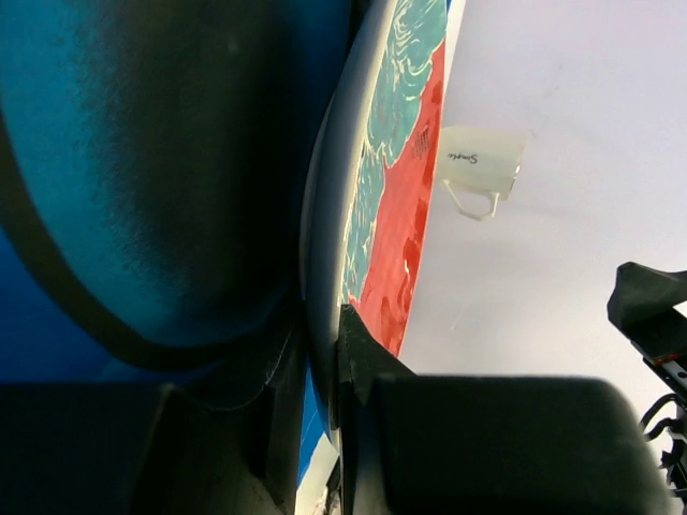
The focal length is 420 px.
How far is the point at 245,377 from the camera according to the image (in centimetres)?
8.1

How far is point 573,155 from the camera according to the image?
0.634 metres

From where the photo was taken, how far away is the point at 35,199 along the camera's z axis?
6.1 cm

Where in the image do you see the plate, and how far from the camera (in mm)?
(326, 214), 108 mm

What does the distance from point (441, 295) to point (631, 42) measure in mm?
467

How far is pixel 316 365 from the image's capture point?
0.117 metres

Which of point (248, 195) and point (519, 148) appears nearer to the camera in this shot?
point (248, 195)

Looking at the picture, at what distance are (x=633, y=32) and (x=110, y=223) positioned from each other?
0.727 meters

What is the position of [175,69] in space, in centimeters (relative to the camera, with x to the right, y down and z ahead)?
(-3.2, -3.8, 8.1)

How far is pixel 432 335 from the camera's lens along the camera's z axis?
0.806 m

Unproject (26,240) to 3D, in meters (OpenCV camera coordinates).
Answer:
(-0.046, -0.003, 0.061)

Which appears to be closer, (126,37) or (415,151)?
(126,37)

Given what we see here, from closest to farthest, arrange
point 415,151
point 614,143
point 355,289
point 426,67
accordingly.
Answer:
point 355,289
point 426,67
point 415,151
point 614,143

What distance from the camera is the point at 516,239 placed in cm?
70.1

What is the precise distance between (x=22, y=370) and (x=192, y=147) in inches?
2.08

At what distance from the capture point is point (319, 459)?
14.63 inches

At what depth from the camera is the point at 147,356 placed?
9.5cm

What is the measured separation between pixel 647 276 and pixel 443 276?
41.5 centimetres
